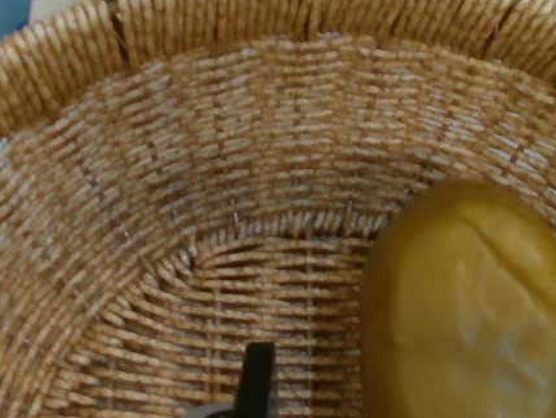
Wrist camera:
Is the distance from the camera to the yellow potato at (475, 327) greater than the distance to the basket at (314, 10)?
no
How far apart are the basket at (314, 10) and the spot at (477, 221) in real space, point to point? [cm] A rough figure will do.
7 centimeters
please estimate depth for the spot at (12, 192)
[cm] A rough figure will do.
21 centimeters
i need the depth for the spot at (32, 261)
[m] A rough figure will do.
0.23 meters
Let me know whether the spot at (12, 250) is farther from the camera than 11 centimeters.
yes
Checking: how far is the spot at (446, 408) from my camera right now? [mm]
170 millimeters
